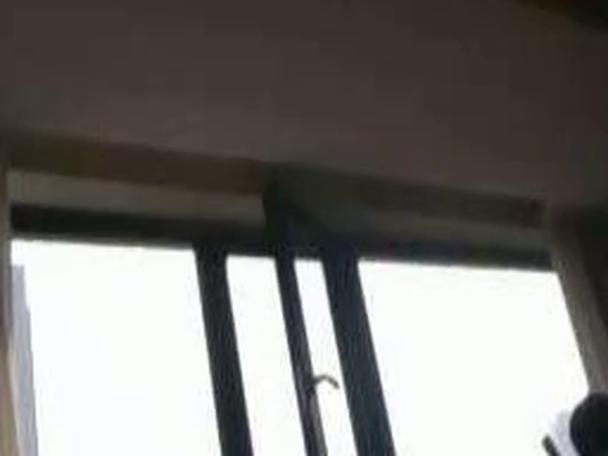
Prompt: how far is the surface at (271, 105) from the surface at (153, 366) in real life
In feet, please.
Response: That's roughly 2.7 feet.

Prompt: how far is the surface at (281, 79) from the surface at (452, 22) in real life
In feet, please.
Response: That's roughly 1.9 feet.

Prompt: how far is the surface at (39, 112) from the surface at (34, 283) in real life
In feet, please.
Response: That's roughly 1.6 feet.

